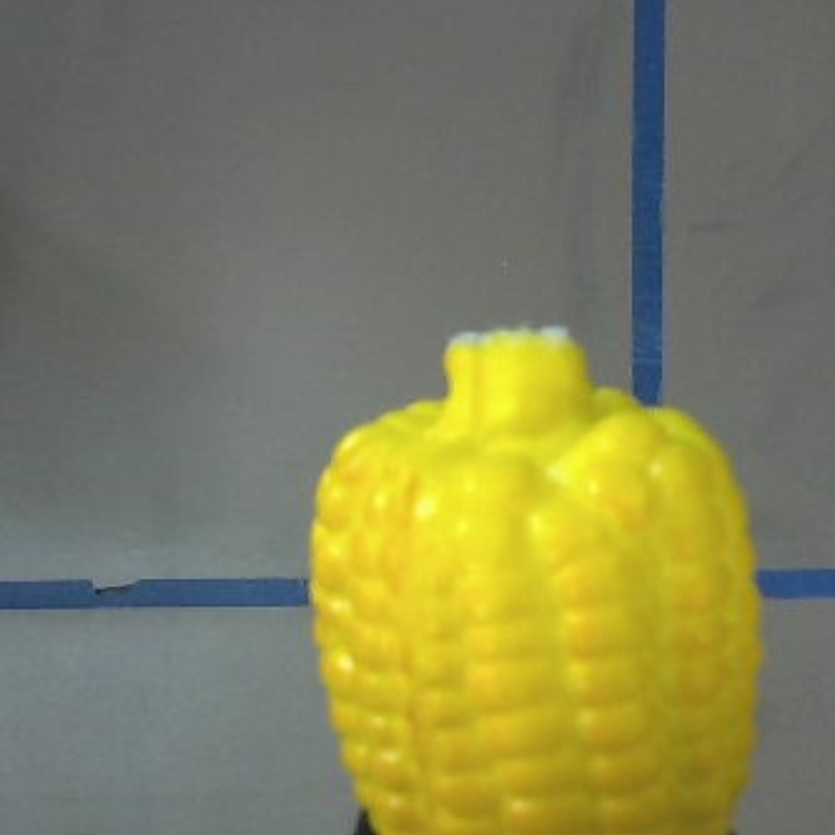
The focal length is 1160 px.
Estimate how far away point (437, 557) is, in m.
0.120
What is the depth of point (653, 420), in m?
0.130
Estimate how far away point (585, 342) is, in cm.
37.7
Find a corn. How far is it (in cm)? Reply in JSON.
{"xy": [537, 603], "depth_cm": 11.8}
